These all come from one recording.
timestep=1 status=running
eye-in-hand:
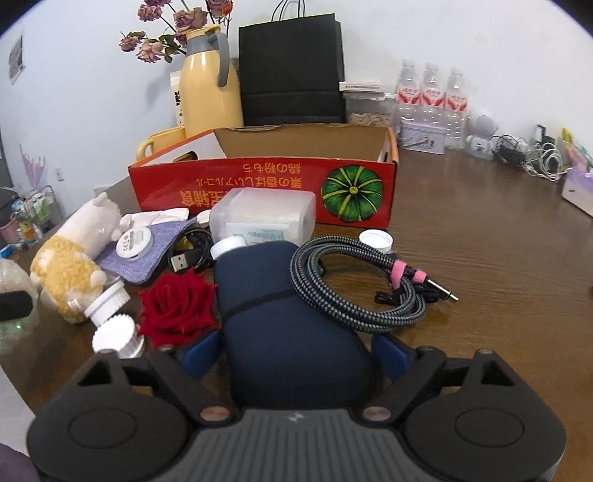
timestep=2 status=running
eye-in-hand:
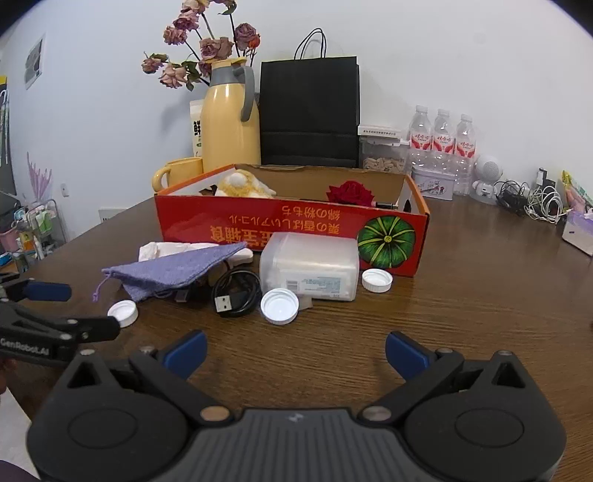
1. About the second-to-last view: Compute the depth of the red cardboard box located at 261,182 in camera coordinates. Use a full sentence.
As far as I can tell, the red cardboard box located at 261,182 is 26.3 cm from the camera.
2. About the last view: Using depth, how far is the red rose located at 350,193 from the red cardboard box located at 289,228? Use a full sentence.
The red cardboard box located at 289,228 lies at a distance from the red rose located at 350,193 of about 8.8 cm.
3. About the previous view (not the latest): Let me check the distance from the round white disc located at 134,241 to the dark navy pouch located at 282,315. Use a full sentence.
The vector from the round white disc located at 134,241 to the dark navy pouch located at 282,315 has a length of 17.9 cm.
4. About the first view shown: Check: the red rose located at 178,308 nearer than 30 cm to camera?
yes
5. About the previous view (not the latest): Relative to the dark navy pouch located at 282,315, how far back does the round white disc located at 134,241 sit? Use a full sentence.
Measured from the camera, the round white disc located at 134,241 sits behind the dark navy pouch located at 282,315 by 8.6 cm.
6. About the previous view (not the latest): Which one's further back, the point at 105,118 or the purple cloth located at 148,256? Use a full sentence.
Of the point at 105,118 and the purple cloth located at 148,256, the more remote from the camera is the point at 105,118.
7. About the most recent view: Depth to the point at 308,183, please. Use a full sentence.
The camera is separated from the point at 308,183 by 48.2 cm.
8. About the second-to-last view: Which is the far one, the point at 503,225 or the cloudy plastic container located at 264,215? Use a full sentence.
Of the pair the point at 503,225 and the cloudy plastic container located at 264,215, the one farther out is the point at 503,225.
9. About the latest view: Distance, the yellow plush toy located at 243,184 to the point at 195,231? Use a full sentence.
Between the yellow plush toy located at 243,184 and the point at 195,231, the distance is 8.5 cm.
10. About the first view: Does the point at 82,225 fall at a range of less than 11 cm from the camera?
no
